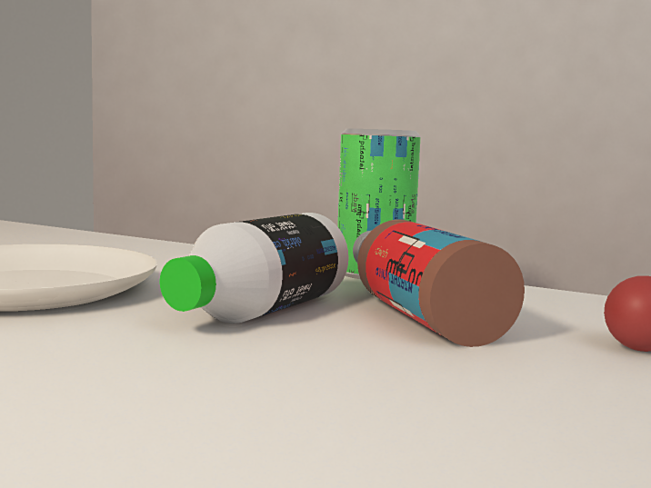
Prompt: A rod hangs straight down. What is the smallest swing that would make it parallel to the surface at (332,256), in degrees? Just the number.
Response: 9

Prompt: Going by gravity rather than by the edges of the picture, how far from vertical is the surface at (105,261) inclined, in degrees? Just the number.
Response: 56

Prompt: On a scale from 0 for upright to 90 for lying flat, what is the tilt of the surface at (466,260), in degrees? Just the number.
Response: 0

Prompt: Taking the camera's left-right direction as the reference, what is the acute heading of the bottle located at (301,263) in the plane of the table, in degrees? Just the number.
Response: 60

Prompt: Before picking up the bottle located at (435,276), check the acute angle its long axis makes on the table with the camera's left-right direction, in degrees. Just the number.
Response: 73

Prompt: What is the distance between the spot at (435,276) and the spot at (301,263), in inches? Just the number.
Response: 3.8

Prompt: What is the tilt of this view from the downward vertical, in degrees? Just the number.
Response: 82

